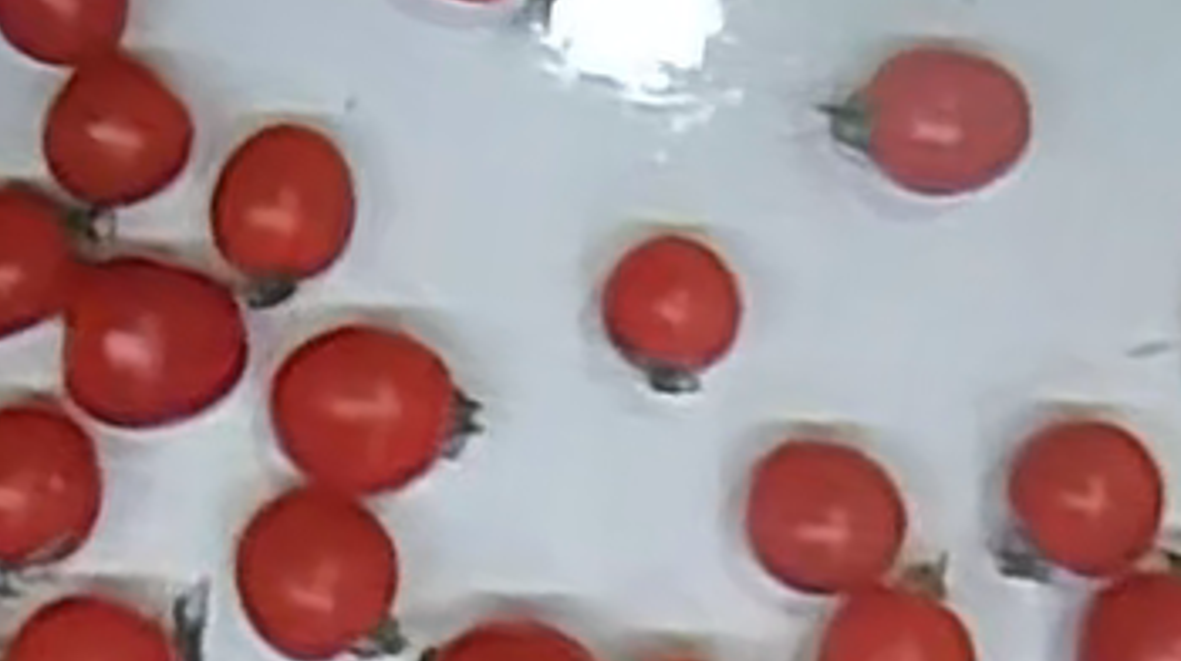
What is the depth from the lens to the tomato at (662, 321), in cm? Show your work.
Edge pixels: (621, 252), (726, 356)
Actual size across the line of sight ≈ 2.7 cm
Apparent size = sqrt((726 - 621)^2 + (356 - 252)^2) = 148 px
Focal length ≈ 2420 px
Distance from the camera = focal length * actual size / apparent size = 2420 * 2.7 / 148 = 44.1 cm
